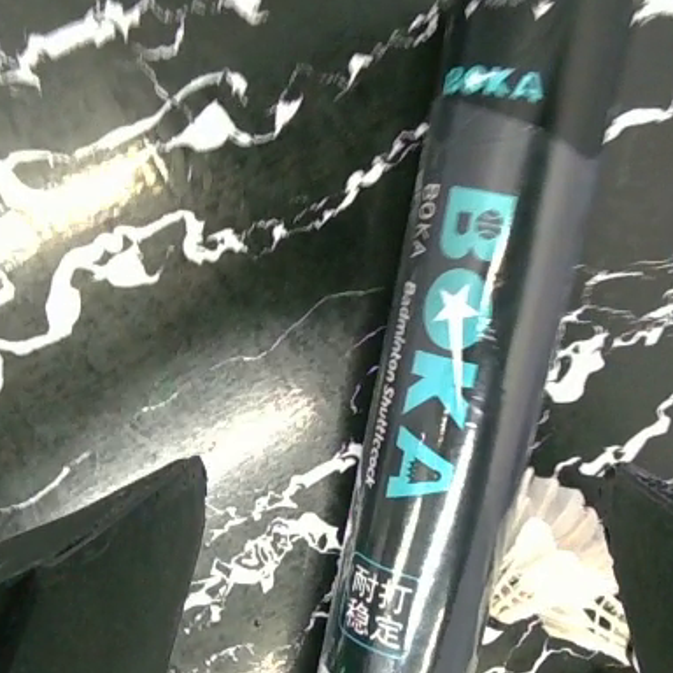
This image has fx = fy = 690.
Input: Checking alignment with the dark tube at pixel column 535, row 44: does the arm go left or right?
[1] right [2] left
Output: 1
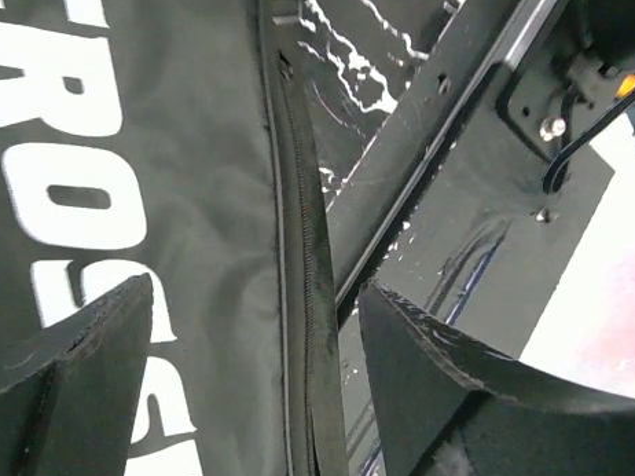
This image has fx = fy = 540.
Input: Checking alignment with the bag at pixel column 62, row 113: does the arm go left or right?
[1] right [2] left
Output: 2
